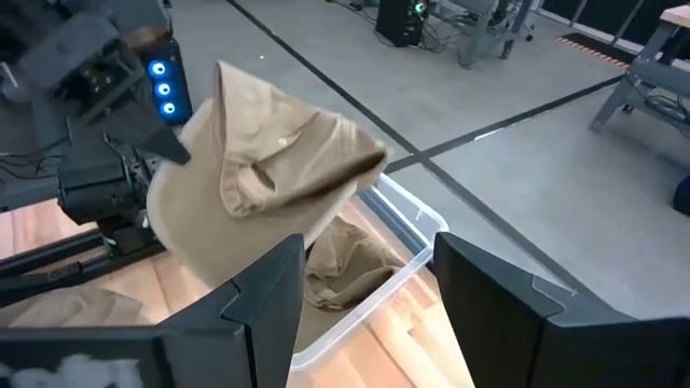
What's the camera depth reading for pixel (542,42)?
around 3.57 m
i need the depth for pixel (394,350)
around 0.45 m
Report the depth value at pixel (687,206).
around 1.76 m
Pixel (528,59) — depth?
around 3.21 m
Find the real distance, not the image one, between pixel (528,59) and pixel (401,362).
around 3.53 m
